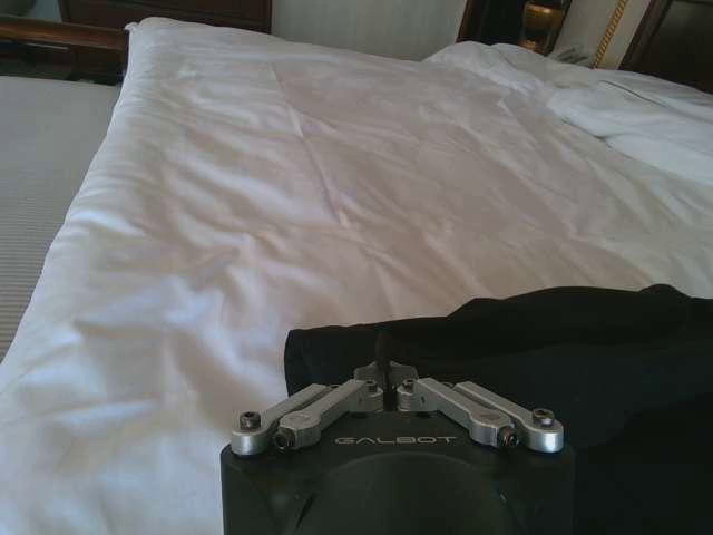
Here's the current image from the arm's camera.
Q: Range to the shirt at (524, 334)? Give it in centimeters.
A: Its depth is about 35.8 cm.
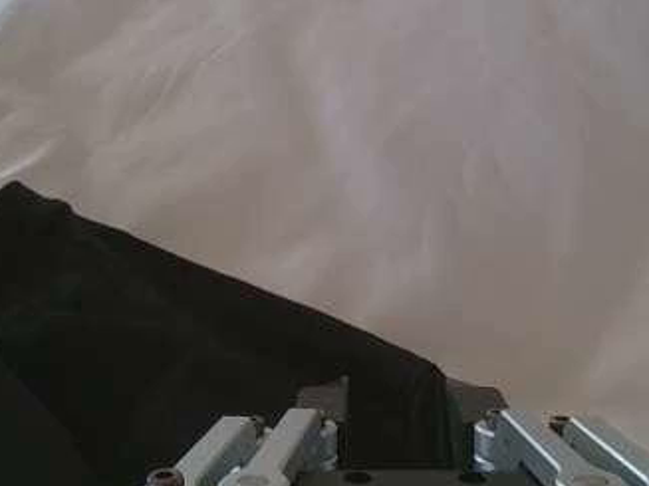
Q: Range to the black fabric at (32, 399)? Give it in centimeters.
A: Its depth is about 23.3 cm.
